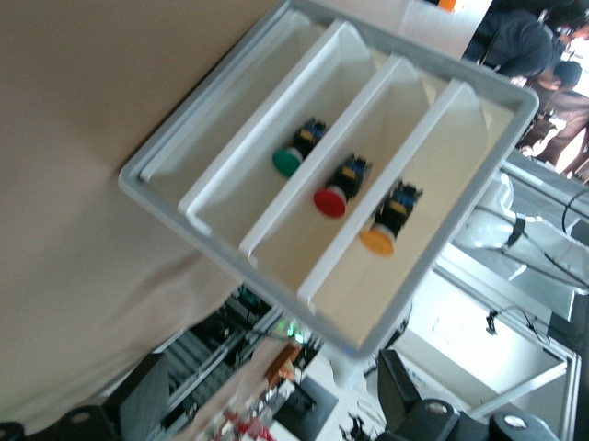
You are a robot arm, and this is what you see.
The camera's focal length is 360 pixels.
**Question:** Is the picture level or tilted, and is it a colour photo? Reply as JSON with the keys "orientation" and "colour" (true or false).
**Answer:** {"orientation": "tilted", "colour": true}

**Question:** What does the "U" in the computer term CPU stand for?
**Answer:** Unit

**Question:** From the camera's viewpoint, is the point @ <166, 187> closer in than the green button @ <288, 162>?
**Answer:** yes

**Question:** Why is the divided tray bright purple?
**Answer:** It isn't; it's grey and off-white.

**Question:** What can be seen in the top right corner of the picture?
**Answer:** People in dark clothes

